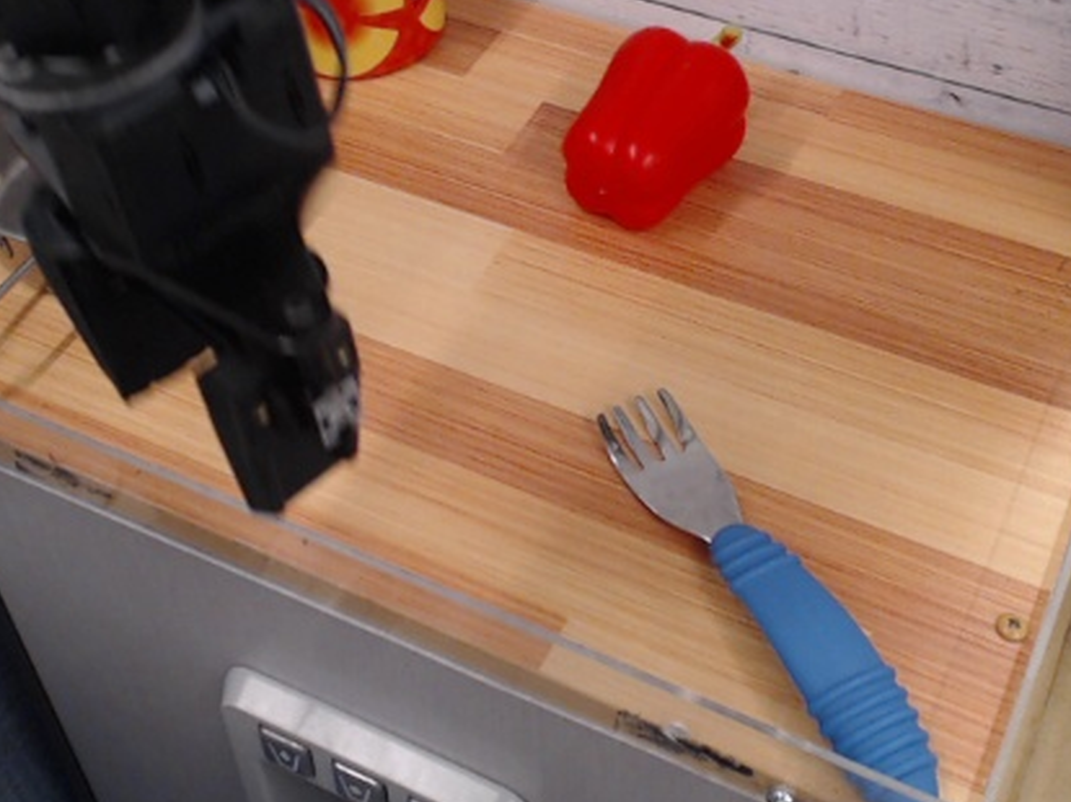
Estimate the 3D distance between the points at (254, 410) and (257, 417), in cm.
0.2
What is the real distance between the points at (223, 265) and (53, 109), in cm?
4.6
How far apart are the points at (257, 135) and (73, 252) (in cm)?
5.9
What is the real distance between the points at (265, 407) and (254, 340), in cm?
1.3
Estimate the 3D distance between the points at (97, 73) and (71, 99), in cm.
0.7
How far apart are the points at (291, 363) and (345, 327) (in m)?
0.013
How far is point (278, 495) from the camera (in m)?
0.319
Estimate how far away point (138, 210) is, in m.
0.286
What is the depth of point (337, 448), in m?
0.335
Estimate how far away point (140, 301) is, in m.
0.351
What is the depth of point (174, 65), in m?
0.270
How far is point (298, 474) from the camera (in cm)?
33.0
